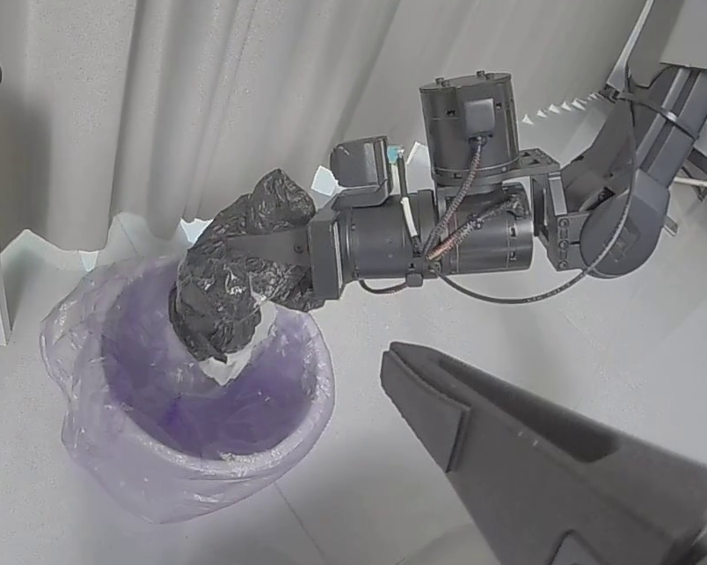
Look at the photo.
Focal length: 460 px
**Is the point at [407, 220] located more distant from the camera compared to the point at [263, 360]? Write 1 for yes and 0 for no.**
0

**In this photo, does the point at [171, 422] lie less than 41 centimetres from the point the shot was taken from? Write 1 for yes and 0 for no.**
0

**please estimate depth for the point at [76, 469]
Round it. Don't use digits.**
Forty-nine centimetres

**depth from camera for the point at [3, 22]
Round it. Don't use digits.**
Thirty-three centimetres

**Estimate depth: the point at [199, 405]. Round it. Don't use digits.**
Fifty-five centimetres

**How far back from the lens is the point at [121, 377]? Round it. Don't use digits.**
Forty centimetres

